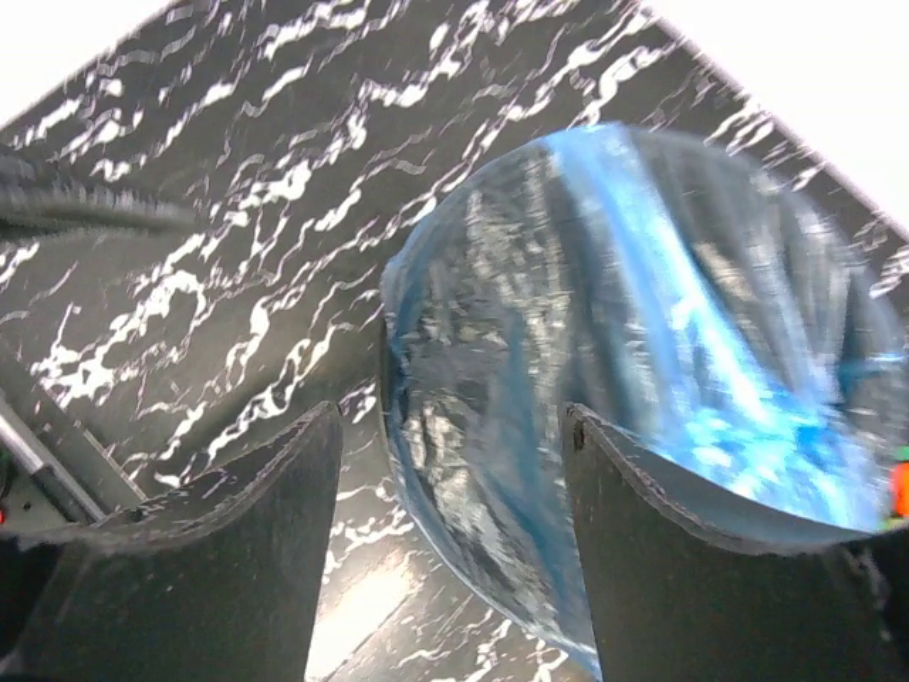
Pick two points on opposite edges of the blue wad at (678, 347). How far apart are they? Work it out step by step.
Physical size ≈ 23.7 cm
Edge pixels: (401, 495), (854, 255)
Size in the image = sqrt((854 - 401)^2 + (495 - 255)^2) = 513 px
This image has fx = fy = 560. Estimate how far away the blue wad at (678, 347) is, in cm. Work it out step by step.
Depth = focal length * physical size / size in the image = 560 * 23.7 / 513 = 25.9 cm
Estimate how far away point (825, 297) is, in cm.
25.8
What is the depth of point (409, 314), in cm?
24.7
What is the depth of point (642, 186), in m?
0.26
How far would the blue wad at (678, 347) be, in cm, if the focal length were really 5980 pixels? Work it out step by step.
Depth = focal length * physical size / size in the image = 5980 * 23.7 / 513 = 276.3 cm
